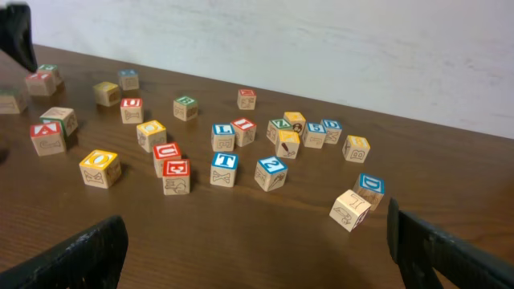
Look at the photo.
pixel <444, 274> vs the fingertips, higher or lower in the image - lower
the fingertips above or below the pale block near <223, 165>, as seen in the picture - below
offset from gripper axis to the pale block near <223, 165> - 4 centimetres to the left, then 8 centimetres down
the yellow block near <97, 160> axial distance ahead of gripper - 18 centimetres
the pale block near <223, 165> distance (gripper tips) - 22 centimetres
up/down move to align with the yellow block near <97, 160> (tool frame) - 7 centimetres down
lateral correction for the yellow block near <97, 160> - 18 centimetres to the left
